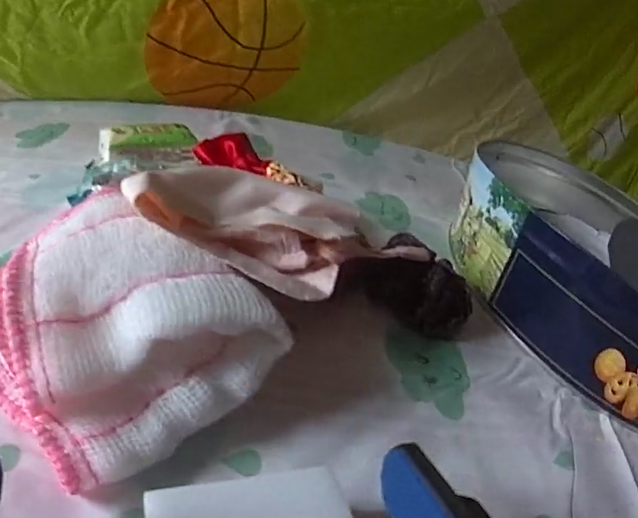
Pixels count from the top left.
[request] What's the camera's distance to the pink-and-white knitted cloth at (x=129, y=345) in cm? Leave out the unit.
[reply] 14.4
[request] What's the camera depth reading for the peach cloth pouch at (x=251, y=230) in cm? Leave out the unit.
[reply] 19.4
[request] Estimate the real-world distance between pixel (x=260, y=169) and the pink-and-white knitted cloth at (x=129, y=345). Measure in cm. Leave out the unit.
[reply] 13.6
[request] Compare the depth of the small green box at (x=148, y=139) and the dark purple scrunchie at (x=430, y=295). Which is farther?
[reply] small green box
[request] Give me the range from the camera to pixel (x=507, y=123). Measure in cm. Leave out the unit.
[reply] 49.8
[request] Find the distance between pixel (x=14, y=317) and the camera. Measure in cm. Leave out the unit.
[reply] 13.8
